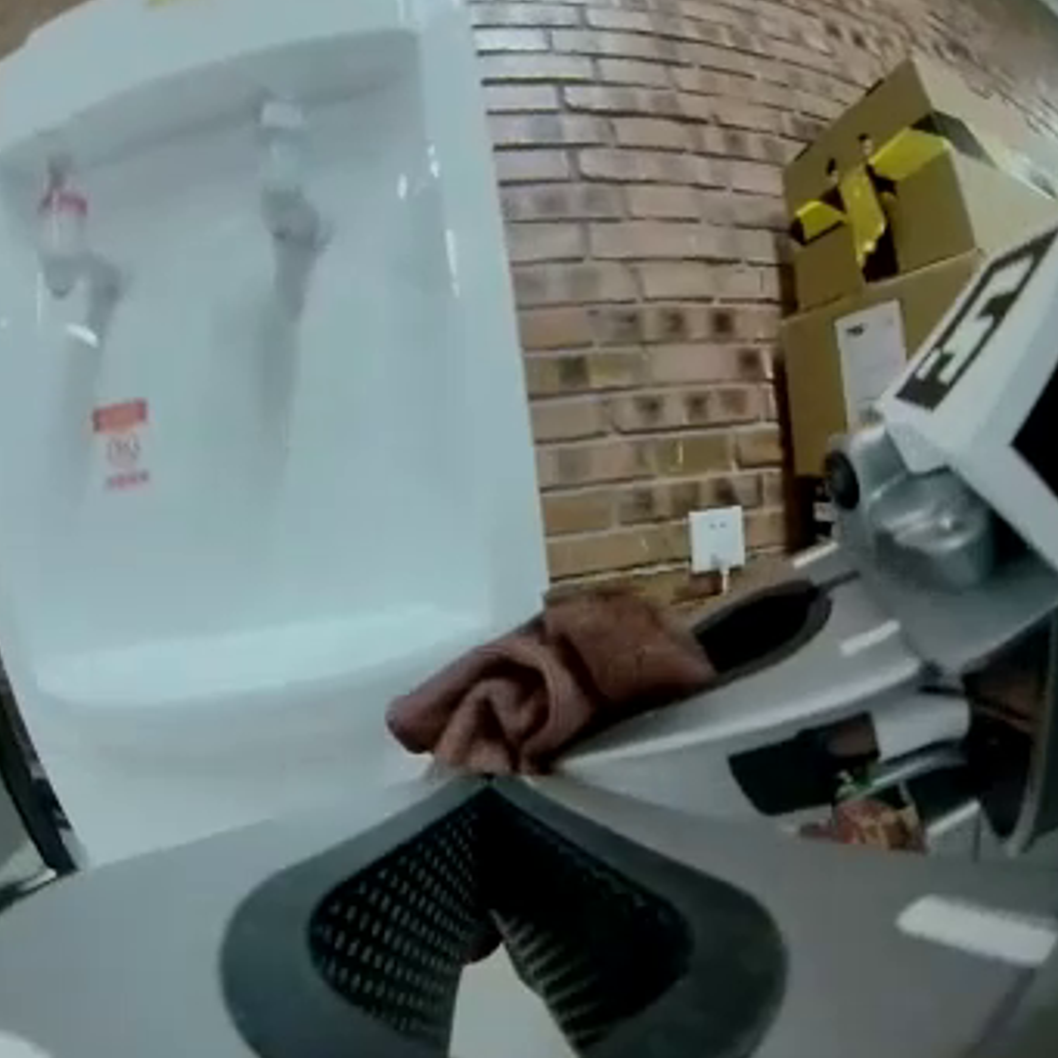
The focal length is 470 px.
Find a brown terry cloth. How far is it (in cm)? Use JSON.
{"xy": [597, 659], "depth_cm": 11.9}
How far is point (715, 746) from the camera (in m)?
0.089
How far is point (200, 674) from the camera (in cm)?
20.8
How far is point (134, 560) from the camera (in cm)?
21.2
